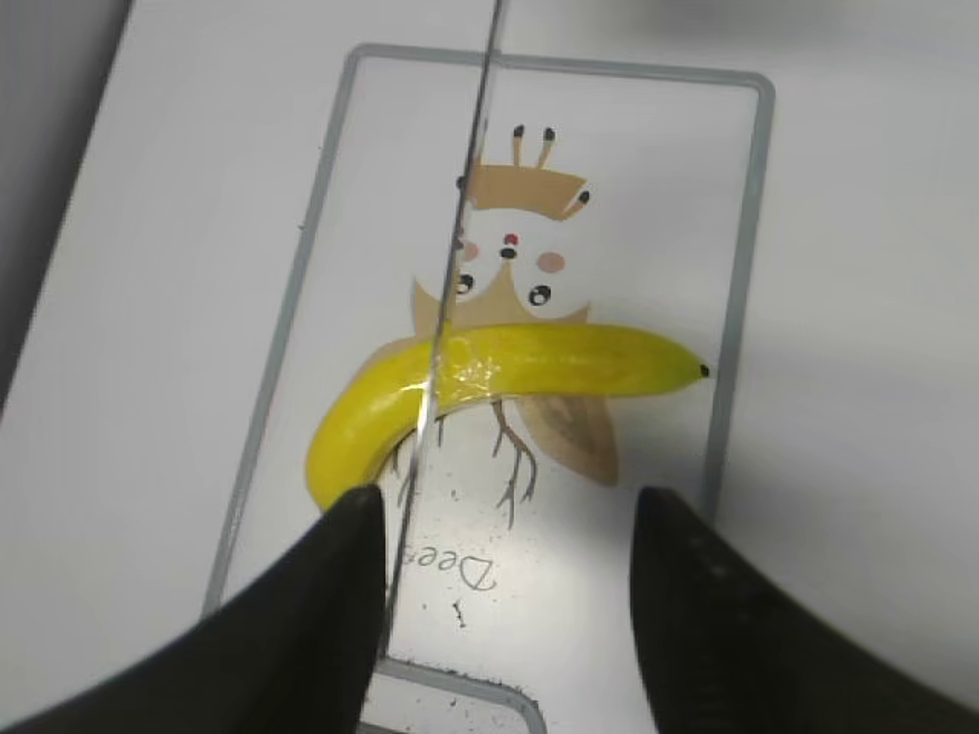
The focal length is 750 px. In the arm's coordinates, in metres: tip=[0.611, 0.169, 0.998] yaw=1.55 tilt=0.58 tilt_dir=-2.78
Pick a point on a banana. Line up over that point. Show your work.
Banana: pixel (511, 360)
Where the gripper would land: (616, 504)
Error right in the image ~ -0.040 m
Error up in the image ~ 0.060 m
Image right, in the arm's axes = (cos(yaw), sin(yaw)) = (cos(1.55), sin(1.55)) = (0.021, 1.000)
Image up, in the arm's axes = (-sin(yaw), cos(yaw)) = (-1.000, 0.021)
Move = error right * image right + error up * image up = -0.040 * (0.021, 1.000) + 0.060 * (-1.000, 0.021) = (-0.061, -0.039) m
Target = tip + move = (0.611, 0.169) + (-0.061, -0.039) = (0.550, 0.130) m
Distance to move = sqrt((-0.061)**2 + (-0.039)**2) = 0.072 m
Lined up to begin with (within 0.02 m)? 0.072 >= 0.02, so no
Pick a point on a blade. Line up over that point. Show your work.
Blade: pixel (430, 396)
Where the gripper would land: (616, 504)
Error right in the image ~ -0.077 m
Error up in the image ~ 0.045 m
Image right, in the arm's axes = (cos(yaw), sin(yaw)) = (cos(1.55), sin(1.55)) = (0.021, 1.000)
Image up, in the arm's axes = (-sin(yaw), cos(yaw)) = (-1.000, 0.021)
Move = error right * image right + error up * image up = -0.077 * (0.021, 1.000) + 0.045 * (-1.000, 0.021) = (-0.047, -0.076) m
Target = tip + move = (0.611, 0.169) + (-0.047, -0.076) = (0.564, 0.093) m
Distance to move = sqrt((-0.047)**2 + (-0.076)**2) = 0.089 m
Lined up to begin with (within 0.02 m)? 0.089 >= 0.02, so no
